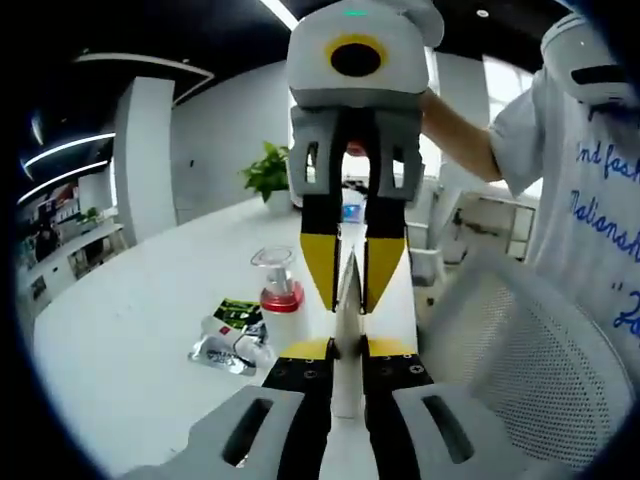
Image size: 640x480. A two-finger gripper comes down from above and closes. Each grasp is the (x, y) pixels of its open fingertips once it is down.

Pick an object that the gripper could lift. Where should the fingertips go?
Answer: [[217, 357], [248, 333]]

